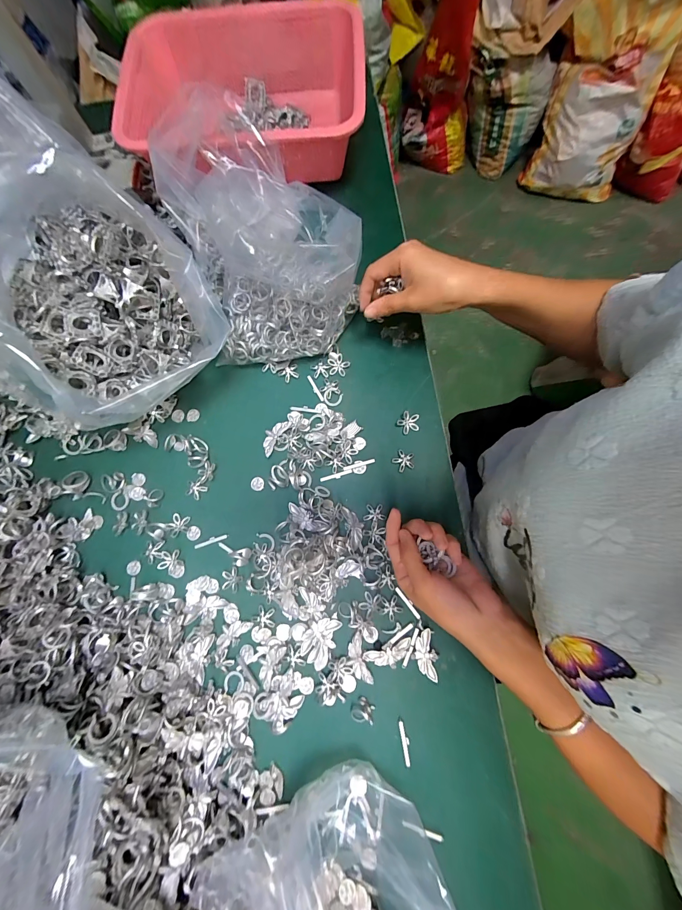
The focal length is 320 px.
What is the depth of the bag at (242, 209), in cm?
35.4
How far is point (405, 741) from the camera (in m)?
0.31
